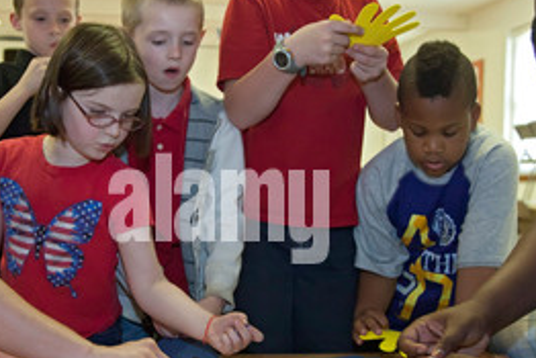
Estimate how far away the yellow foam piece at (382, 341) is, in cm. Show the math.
Edges: (359, 336), (398, 343)
Actual size: about 8.5 cm
Size in pixels = sqrt((398 - 359)^2 + (343 - 336)^2) = 40 px
Focal length: about 740 px
Depth = focal length * actual size / size in pixels = 740 * 8.5 / 40 = 157.2 cm
